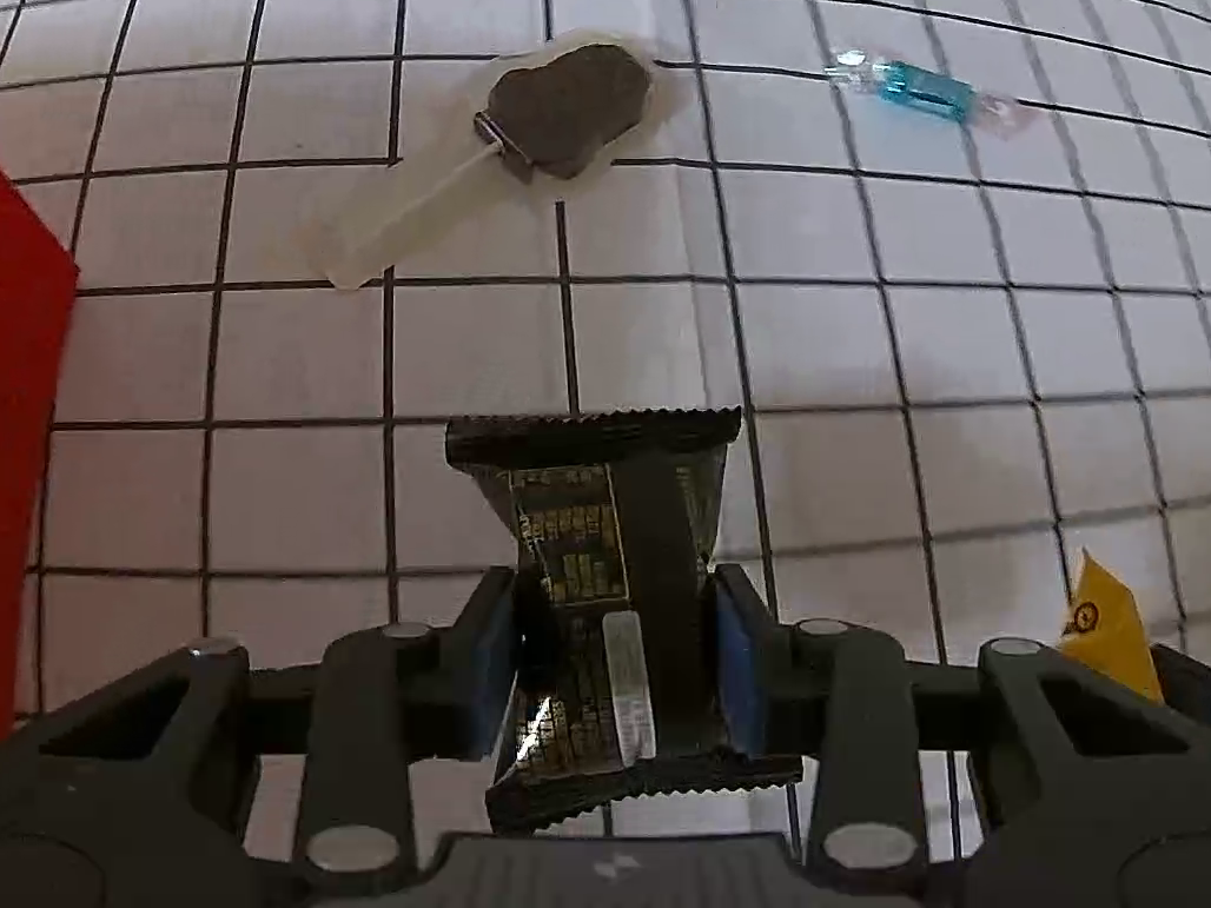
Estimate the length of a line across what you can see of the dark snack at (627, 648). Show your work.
Physical size: about 5.8 cm
Opposite edges: (600, 416), (644, 793)
Size in pixels = sqrt((644 - 600)^2 + (793 - 416)^2) = 380 px
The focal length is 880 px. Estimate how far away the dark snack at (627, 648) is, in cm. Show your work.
Depth = focal length * physical size / size in pixels = 880 * 5.8 / 380 = 13.4 cm
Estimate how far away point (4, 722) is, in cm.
16.4
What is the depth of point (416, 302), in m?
0.224
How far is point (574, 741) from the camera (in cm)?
12.3
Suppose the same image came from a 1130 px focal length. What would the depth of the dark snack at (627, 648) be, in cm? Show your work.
Depth = focal length * physical size / size in pixels = 1130 * 5.8 / 380 = 17.2 cm
